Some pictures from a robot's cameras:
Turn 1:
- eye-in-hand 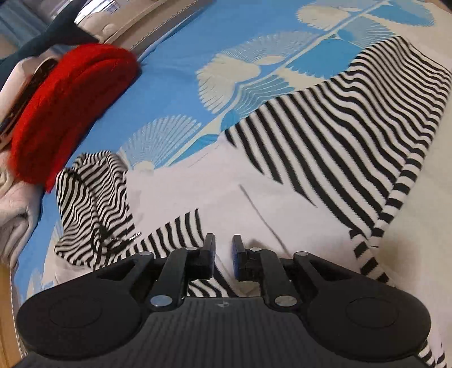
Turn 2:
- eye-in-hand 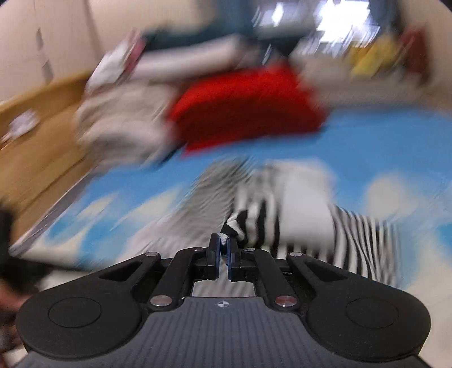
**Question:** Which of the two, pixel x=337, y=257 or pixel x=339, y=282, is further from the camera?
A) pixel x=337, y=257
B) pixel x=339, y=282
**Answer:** A

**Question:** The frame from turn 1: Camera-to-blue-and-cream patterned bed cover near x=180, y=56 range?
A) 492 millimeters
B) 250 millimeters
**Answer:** A

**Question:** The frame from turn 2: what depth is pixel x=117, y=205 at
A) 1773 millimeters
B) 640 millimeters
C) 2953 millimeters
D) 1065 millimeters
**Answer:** B

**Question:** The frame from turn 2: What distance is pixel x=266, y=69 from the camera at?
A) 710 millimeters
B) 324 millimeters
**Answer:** A

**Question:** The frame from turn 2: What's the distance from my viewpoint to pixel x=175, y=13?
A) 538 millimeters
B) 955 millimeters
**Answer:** B

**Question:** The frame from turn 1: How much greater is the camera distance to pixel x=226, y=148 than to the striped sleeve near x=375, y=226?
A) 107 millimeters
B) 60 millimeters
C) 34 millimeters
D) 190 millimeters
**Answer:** A

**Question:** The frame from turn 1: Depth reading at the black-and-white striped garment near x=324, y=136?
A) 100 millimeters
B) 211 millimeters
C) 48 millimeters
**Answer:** B

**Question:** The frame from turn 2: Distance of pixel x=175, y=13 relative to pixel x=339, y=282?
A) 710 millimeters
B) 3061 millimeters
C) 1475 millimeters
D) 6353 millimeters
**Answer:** C

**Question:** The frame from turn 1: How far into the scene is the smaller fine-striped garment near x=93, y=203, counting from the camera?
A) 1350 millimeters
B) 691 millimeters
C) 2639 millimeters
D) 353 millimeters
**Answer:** D

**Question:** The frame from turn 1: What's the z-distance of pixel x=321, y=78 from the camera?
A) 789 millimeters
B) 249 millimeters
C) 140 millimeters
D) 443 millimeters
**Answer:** B

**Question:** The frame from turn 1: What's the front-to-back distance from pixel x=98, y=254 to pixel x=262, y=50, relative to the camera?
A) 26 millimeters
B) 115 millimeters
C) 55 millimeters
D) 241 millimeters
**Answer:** C

